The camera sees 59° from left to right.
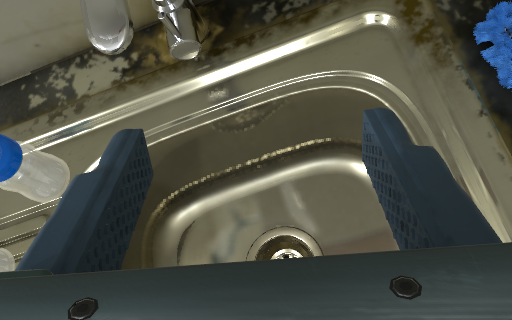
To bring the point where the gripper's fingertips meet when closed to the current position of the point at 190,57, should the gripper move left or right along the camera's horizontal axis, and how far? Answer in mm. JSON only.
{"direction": "left", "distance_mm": 73}

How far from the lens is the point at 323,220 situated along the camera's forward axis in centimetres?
65.1

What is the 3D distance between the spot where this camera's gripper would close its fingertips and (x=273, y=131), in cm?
42.9

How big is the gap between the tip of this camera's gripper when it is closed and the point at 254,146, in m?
0.45

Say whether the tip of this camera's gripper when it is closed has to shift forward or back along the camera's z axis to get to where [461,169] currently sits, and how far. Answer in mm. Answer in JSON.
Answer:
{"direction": "forward", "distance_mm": 280}

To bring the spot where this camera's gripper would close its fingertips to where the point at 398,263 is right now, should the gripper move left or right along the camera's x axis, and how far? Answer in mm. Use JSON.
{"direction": "right", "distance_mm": 24}

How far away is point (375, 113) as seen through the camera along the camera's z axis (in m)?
0.15

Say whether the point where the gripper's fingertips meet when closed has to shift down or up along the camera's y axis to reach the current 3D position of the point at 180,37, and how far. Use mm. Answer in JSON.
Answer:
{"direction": "up", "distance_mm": 125}

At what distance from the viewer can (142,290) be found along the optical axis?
74 millimetres

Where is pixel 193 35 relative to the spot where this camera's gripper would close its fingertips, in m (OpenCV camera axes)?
(-0.067, -0.129, 0.327)

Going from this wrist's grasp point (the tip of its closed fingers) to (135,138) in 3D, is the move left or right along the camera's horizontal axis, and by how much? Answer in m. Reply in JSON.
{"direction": "left", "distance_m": 0.040}

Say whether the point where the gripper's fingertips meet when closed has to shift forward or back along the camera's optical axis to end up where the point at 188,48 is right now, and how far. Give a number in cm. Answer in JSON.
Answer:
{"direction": "forward", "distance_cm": 33.3}

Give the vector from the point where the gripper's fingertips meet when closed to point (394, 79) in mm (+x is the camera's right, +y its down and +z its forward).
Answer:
(151, -81, 328)

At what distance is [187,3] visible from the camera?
0.51 m

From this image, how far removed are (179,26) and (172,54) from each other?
0.102 ft

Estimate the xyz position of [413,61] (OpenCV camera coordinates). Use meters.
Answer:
(0.170, -0.106, 0.490)

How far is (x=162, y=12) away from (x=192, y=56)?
75 millimetres

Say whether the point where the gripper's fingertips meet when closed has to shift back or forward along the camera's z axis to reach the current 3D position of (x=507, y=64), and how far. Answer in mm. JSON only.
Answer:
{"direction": "forward", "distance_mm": 267}

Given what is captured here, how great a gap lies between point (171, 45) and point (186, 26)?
2.7 centimetres

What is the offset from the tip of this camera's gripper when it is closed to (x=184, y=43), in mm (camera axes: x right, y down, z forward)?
(-76, -119, 324)
